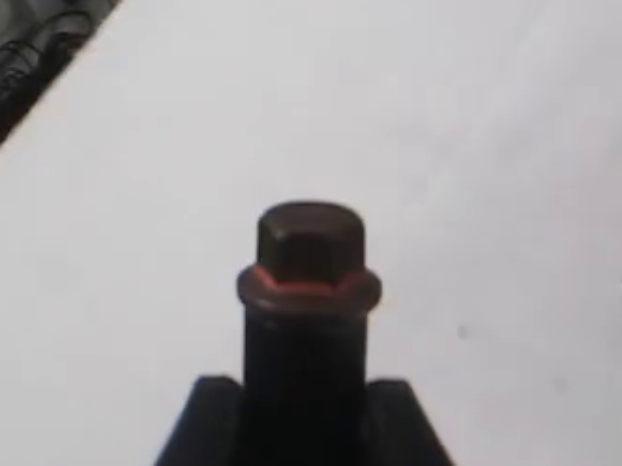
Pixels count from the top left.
**Question:** What is the distance between the camera and the spot at (345, 180) (cm)? No need to be exact.
**Answer:** 46

**Question:** For my depth test, please say which of the spot at (266, 300) and the spot at (424, 285) is the farther object.
**Answer:** spot at (424, 285)

**Question:** Camera-wise, the spot at (493, 459) or the spot at (96, 148), which is closer?
**Answer:** spot at (493, 459)

**Question:** How much is the distance from the spot at (493, 459) to the spot at (96, 148) (cm)? No need to be exact.
**Answer:** 38

**Question:** Tell me if the spot at (268, 332) is beyond 30 cm from the camera. Yes or no?
**Answer:** no

**Question:** The spot at (345, 180) and the spot at (266, 300): distance (cm)? No need to be exact.
**Answer:** 34

**Question:** How far does the spot at (188, 408) sit from the spot at (424, 285) (cm)? No need to be exact.
**Answer:** 28

**Question:** How far away does the spot at (188, 408) sit from the point where this was shot (cm)? No need to be exact.
**Answer:** 11

